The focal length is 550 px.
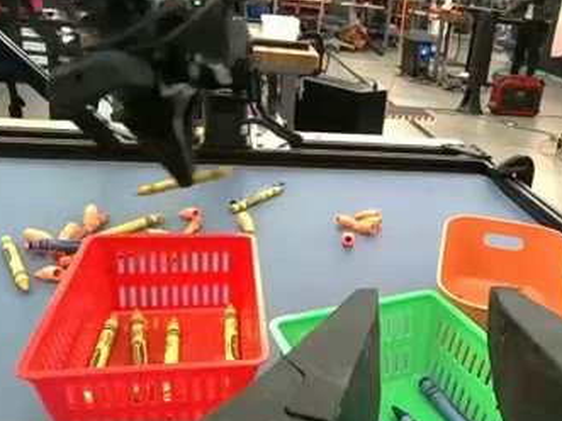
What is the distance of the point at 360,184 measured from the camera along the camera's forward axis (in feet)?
2.32

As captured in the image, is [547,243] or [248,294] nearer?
[248,294]

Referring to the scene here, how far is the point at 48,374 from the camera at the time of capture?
0.26 meters

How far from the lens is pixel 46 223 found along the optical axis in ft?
1.83

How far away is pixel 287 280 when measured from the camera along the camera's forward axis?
1.530 ft

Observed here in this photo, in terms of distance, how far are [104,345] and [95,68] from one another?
17.6 cm

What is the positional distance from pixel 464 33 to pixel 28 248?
5.23 m

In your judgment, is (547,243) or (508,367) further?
(547,243)

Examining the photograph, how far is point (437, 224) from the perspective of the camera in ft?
1.93

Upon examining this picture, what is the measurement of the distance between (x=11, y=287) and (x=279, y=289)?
19.7cm

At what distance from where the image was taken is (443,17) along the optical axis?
4.87 metres

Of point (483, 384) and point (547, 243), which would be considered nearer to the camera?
point (483, 384)

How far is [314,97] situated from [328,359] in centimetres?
233.8

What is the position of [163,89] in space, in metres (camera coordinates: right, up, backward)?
(-0.084, 0.090, -0.435)

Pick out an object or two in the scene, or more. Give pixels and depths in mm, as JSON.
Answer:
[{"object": "crayon", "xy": [155, 187], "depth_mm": 652}]

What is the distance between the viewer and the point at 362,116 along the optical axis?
2.27 metres

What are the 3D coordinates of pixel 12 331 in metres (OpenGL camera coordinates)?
(-0.173, -0.080, -0.393)

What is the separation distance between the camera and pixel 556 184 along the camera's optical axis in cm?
382.5
